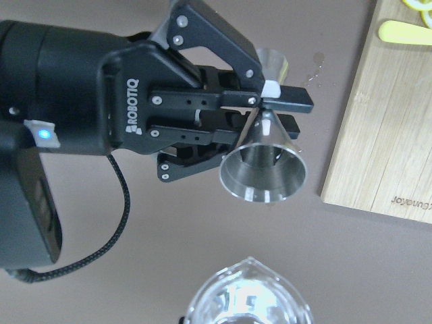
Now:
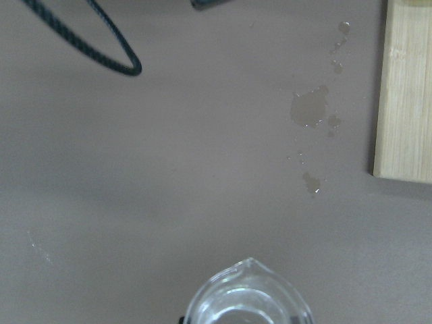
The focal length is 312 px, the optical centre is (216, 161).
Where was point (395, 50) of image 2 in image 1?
[360, 94]
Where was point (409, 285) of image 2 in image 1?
[332, 272]
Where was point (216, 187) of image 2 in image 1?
[192, 197]
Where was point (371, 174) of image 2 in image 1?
[319, 197]
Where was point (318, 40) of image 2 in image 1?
[292, 70]
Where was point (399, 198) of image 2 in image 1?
[338, 215]
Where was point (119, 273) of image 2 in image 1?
[119, 251]
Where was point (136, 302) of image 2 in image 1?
[134, 269]
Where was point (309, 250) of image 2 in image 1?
[262, 245]
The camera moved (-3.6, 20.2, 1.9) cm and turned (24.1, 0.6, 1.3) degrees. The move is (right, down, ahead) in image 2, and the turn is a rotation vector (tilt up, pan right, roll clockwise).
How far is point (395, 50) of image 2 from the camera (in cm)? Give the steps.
Match in image 1: (360, 94)
Lens distortion: small
With the camera's turn undone = (360, 94) rotated by (-24.1, -0.6, -1.3) degrees = (356, 224)
Disparity in y = 224 - 50 = 174 px
Pixels from centre = 224 - 161 = 63 px
Depth = (focal length * move down - pixels from centre * move ahead) / disparity = (312 * 20.2 - 63 * 1.9) / 174 = (6302.4 - 119.7) / 174 = 6182.7 / 174 = 35.5 cm
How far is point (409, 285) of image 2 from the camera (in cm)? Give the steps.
Match in image 1: (332, 272)
Lens distortion: small
With the camera's turn undone = (332, 272) rotated by (-24.1, -0.6, -1.3) degrees = (367, 454)
Disparity in y = 454 - 285 = 169 px
Pixels from centre = 454 - 161 = 293 px
Depth = (focal length * move down - pixels from centre * move ahead) / disparity = (312 * 20.2 - 293 * 1.9) / 169 = (6302.4 - 556.7) / 169 = 5745.7 / 169 = 34.0 cm
